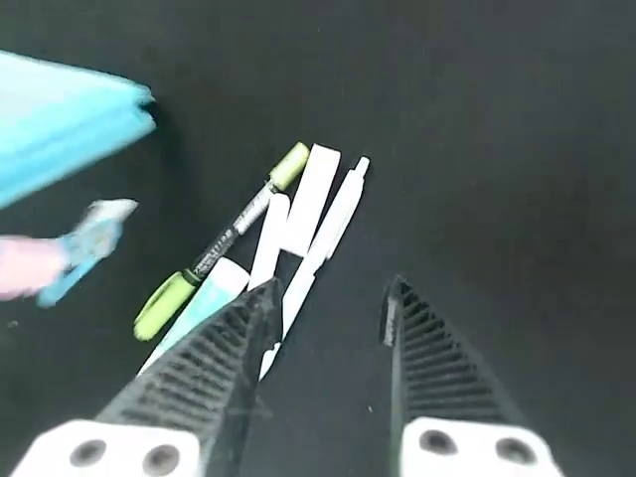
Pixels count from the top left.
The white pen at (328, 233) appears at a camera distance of 259 millimetres.
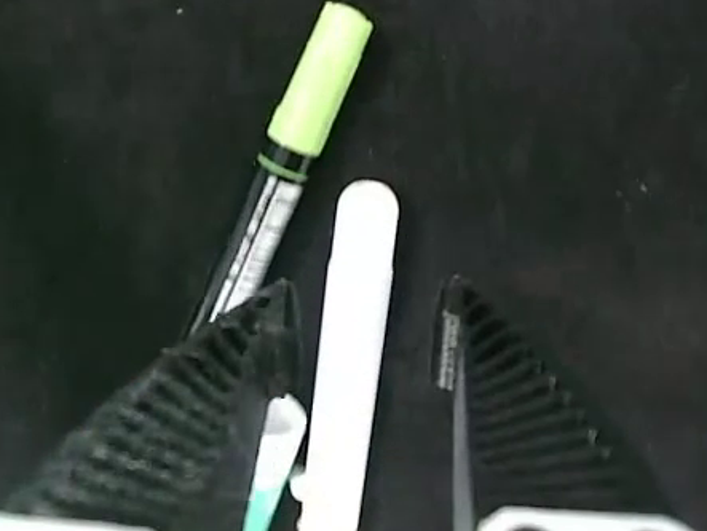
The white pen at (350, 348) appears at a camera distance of 142 millimetres.
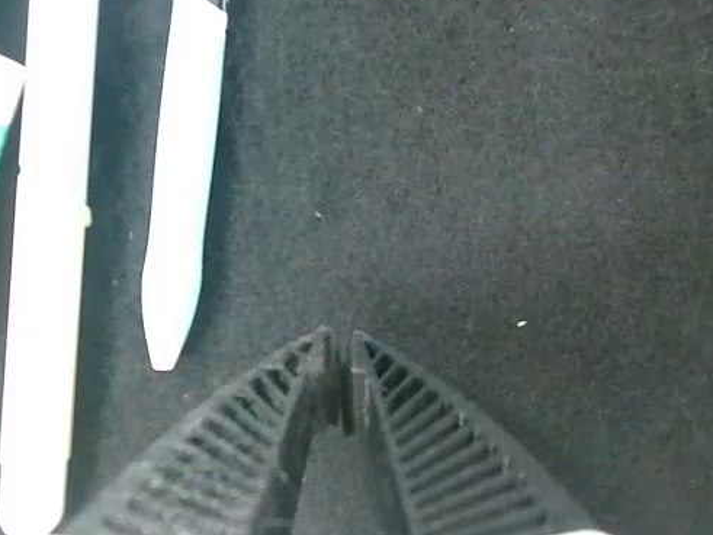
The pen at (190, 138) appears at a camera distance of 133 millimetres.
